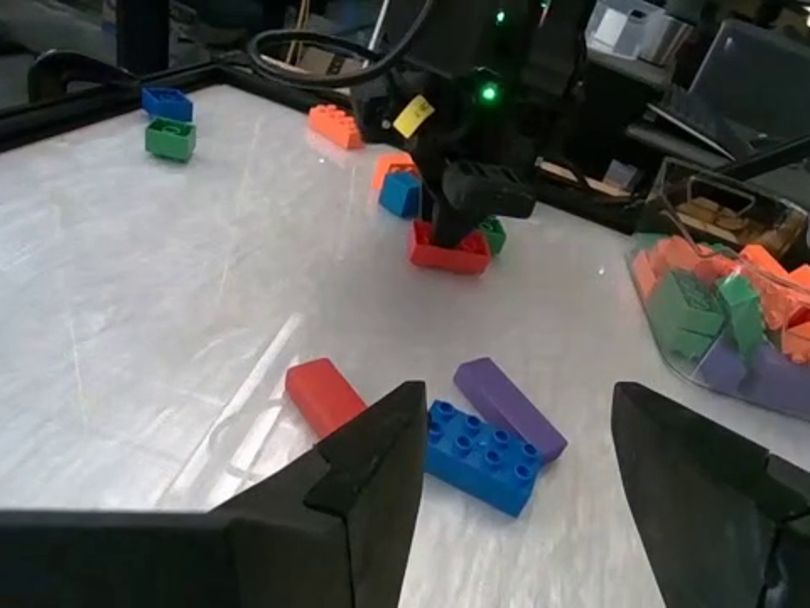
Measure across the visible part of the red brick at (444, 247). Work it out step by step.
Actual span ≈ 7.1 cm
Opposite edges: (409, 241), (492, 256)
Apparent span = √((492 - 409)² + (256 - 241)²) = 84 px
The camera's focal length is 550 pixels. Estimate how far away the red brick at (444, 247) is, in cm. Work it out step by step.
Distance = focal length · actual span / apparent span = 550 · 7.1 / 84 = 46.5 cm
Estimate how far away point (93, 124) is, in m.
0.460
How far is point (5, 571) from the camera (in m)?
0.037
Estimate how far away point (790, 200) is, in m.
0.584
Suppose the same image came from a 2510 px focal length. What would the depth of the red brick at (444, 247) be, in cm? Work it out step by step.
Distance = focal length · actual span / apparent span = 2510 · 7.1 / 84 = 212.2 cm
